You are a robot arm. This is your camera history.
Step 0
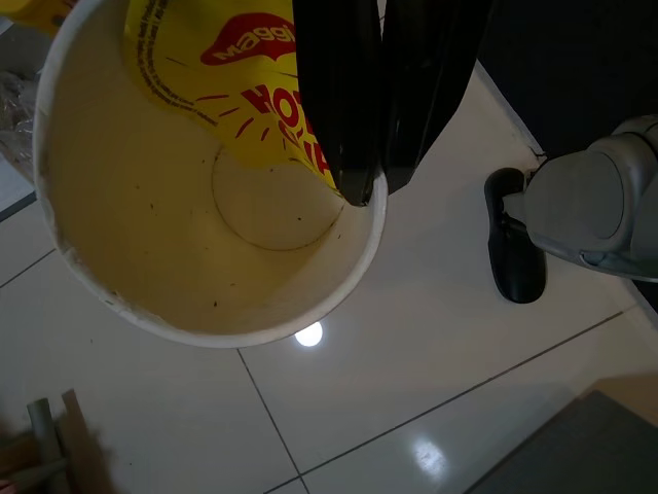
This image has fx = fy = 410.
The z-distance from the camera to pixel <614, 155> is 0.255m.
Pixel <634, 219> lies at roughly 0.243m from the camera.
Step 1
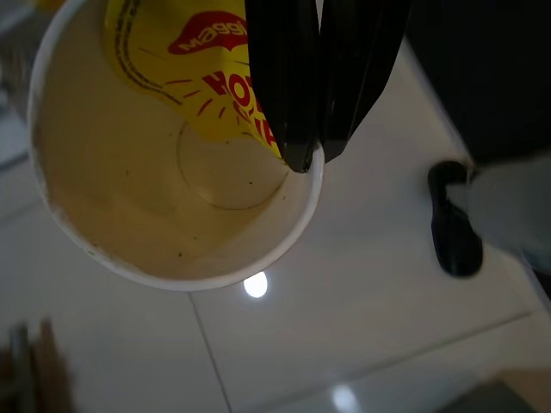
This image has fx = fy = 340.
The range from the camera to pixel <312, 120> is 0.076m.
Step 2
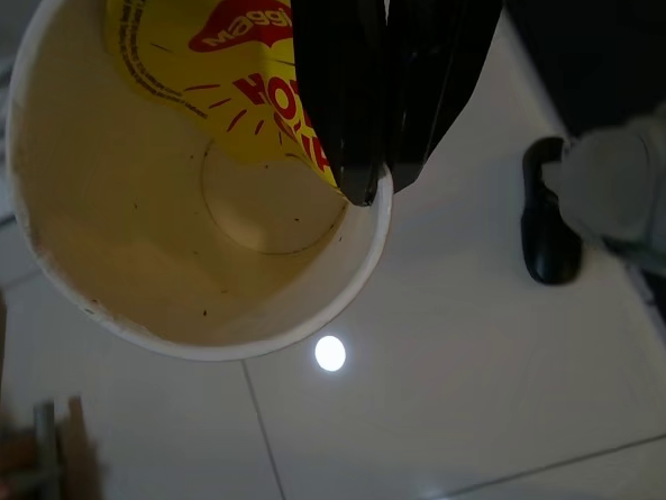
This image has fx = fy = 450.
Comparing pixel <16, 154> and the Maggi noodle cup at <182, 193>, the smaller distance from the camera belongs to pixel <16, 154>.
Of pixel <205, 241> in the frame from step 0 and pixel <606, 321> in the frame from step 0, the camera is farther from pixel <606, 321> in the frame from step 0.
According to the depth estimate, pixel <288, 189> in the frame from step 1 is 0.130m from the camera.
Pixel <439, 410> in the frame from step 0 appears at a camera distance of 0.564m.
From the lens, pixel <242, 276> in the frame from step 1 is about 0.091m away.
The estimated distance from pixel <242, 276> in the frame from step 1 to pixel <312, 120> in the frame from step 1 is 0.044m.
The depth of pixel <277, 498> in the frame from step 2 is 0.603m.
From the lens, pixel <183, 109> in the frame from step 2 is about 0.132m away.
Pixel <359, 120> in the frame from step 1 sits 0.077m from the camera.
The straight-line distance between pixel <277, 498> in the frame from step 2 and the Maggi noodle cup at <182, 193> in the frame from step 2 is 0.575m.
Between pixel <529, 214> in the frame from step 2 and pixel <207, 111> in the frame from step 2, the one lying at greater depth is pixel <529, 214> in the frame from step 2.
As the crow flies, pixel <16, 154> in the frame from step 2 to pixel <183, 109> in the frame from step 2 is 0.052m.
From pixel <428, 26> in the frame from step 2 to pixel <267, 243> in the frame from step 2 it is 0.115m.
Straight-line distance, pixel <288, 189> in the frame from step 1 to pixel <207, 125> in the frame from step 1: 0.049m.
